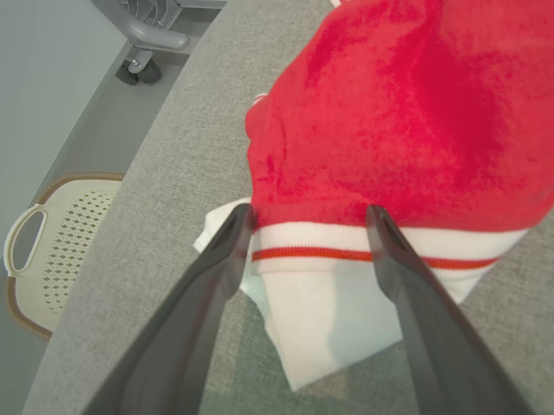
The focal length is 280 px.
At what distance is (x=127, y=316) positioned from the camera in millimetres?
141

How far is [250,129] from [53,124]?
0.637m

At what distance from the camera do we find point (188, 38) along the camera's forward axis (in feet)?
2.023

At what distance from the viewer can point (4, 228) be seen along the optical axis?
21.95 inches

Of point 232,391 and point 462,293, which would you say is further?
point 232,391

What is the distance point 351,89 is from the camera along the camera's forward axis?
10.5 centimetres

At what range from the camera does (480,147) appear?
83mm

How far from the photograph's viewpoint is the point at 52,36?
522 mm

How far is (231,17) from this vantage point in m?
0.191

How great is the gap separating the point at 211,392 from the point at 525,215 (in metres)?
0.129

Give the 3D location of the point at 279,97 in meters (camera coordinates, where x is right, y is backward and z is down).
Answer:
(0.001, -0.113, -0.045)

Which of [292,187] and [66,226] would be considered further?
[66,226]

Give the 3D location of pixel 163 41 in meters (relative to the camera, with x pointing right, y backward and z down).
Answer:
(-0.248, -0.619, -0.364)

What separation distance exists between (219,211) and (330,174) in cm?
4.9

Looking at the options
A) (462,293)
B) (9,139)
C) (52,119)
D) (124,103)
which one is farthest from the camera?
(124,103)

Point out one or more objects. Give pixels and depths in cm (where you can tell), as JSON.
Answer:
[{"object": "grey floor", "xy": [107, 129], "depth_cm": 69.7}, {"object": "white ribbed hem band", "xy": [336, 241]}, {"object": "garment", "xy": [422, 115], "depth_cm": 9.5}, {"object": "castor", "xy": [139, 69], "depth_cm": 66.3}, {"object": "cream perforated basket", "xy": [70, 230], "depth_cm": 53.1}]

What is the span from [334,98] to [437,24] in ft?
0.136

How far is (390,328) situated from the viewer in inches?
3.64
